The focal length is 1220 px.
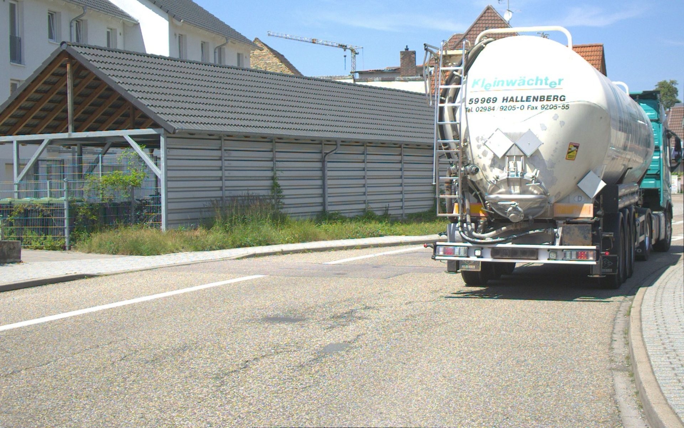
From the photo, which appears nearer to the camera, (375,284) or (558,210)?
(558,210)

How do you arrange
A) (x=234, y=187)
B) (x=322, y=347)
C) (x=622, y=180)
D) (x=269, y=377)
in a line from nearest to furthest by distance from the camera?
1. (x=269, y=377)
2. (x=322, y=347)
3. (x=622, y=180)
4. (x=234, y=187)

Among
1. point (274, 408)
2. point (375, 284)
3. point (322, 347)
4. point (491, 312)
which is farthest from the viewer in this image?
point (375, 284)

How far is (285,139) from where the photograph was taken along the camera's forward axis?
32.6 metres

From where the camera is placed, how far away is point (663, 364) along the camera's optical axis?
1030 cm

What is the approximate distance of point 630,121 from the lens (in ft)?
61.3

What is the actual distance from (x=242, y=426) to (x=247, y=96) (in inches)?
1016

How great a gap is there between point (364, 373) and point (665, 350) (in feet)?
9.38

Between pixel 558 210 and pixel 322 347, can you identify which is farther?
pixel 558 210

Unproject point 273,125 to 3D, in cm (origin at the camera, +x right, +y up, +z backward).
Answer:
(-173, 220, -3191)

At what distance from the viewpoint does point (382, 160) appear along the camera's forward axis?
124 feet

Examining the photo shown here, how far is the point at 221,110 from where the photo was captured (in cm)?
3062

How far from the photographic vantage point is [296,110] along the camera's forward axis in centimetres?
3463

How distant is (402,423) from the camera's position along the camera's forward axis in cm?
820

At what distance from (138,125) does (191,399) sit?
2660cm

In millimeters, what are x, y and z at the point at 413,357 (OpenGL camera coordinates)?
(684, -1366, -11349)

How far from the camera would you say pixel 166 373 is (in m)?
10.3

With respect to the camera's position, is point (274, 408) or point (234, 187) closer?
point (274, 408)

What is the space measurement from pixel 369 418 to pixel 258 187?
76.0ft

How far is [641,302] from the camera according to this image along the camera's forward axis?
17061mm

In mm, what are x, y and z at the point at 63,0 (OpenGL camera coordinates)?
(-9922, 7471, -43875)

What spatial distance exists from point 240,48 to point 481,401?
50.6 metres

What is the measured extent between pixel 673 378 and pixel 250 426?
11.3 ft
